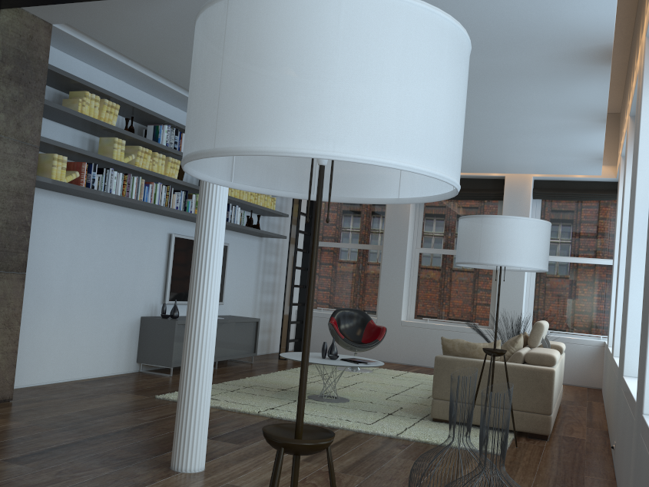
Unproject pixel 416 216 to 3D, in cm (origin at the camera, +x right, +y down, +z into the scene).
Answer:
(150, -43, 1105)

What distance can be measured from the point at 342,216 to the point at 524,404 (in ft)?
20.9

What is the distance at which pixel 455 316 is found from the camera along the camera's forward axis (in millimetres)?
10679

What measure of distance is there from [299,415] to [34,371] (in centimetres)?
507

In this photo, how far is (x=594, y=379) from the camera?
957cm

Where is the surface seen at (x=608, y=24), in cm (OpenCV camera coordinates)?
(189, -145, 454)

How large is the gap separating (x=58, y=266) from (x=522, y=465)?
433 cm

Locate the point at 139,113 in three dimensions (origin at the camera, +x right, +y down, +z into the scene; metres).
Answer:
(-1.82, -1.28, 6.75)

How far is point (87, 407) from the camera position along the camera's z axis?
5.31 meters

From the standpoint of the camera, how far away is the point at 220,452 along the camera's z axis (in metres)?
4.28

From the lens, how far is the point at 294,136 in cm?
140

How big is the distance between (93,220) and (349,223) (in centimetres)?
555

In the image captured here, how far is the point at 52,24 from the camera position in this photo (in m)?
5.50

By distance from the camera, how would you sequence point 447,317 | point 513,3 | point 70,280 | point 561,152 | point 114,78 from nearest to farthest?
point 513,3, point 70,280, point 114,78, point 561,152, point 447,317

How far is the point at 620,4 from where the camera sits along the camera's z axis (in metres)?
6.35

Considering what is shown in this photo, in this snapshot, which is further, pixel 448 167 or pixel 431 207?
pixel 431 207

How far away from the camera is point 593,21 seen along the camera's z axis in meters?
4.52

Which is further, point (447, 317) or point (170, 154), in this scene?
point (447, 317)

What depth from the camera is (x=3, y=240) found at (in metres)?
5.15

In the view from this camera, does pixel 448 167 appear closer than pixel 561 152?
Yes

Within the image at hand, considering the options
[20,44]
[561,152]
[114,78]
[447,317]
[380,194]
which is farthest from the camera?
[447,317]

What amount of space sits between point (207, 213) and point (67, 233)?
9.84 ft

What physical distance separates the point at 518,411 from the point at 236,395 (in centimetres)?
253
